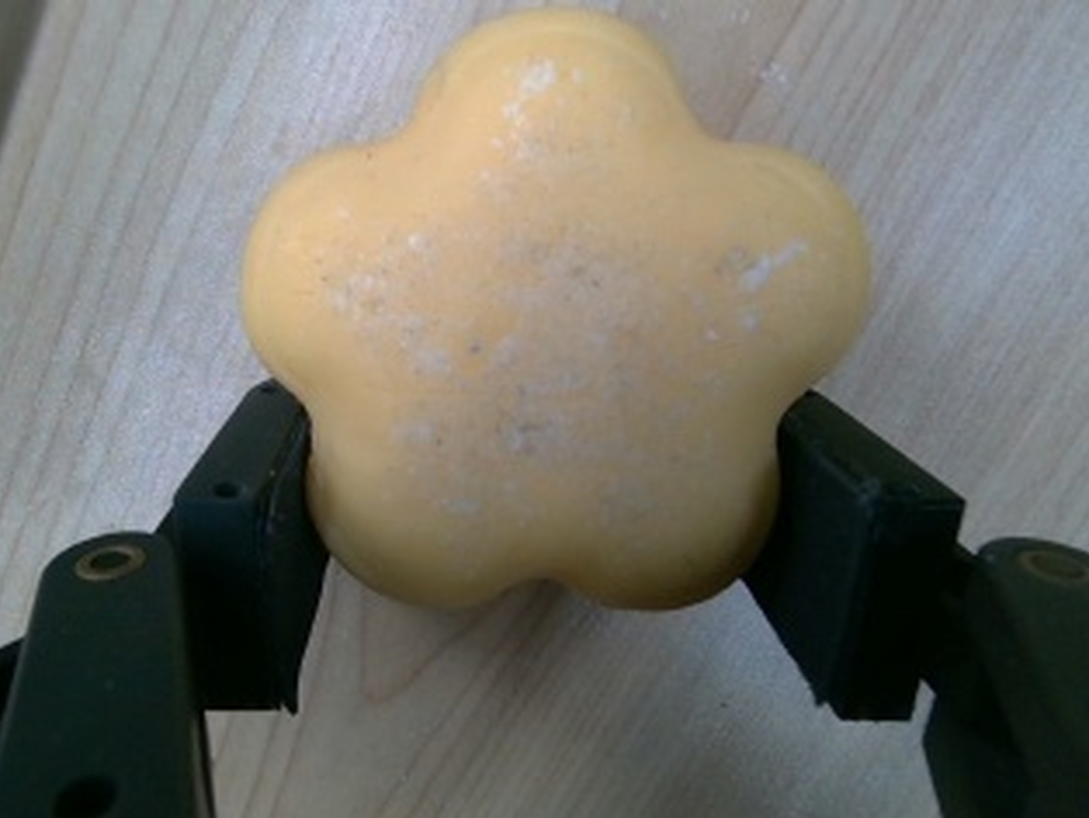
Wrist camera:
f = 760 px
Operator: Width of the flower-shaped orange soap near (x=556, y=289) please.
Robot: 0.053m
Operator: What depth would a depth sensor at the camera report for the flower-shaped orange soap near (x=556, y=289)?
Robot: 0.061m
